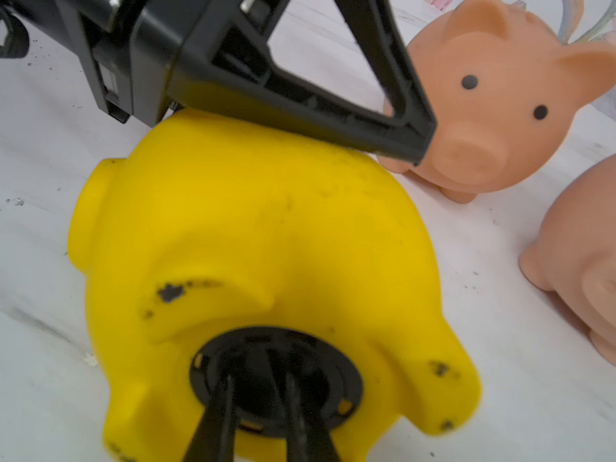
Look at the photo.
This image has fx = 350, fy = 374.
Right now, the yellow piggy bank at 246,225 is 5 cm from the gripper tips.
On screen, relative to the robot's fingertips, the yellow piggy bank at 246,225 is higher.
